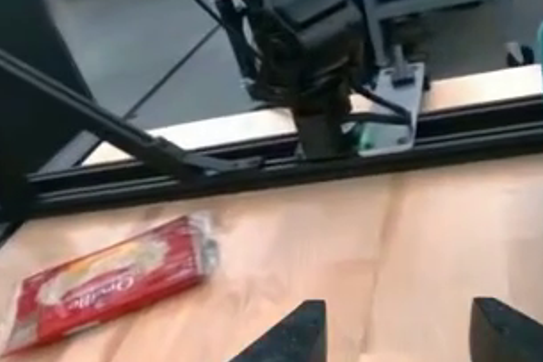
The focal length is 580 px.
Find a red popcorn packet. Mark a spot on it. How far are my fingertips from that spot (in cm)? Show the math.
Where the fingertips would meet: at (397, 320), depth ≈ 10.9 cm
Red popcorn packet: at (121, 279), depth ≈ 46.9 cm
Ahead = object depth − fingertip depth = 46.9 − 10.9 = 36.0 cm
Right of the fingertips ≈ -19.0 cm
Down from the fingertips ≈ 2.8 cm
Total distance = √(ahead² + right² + down²) = √(36.0² + (-19.0)² + 2.8²) = 40.8 cm
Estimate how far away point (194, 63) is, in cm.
355.7
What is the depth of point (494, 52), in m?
2.559
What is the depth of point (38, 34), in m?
3.027
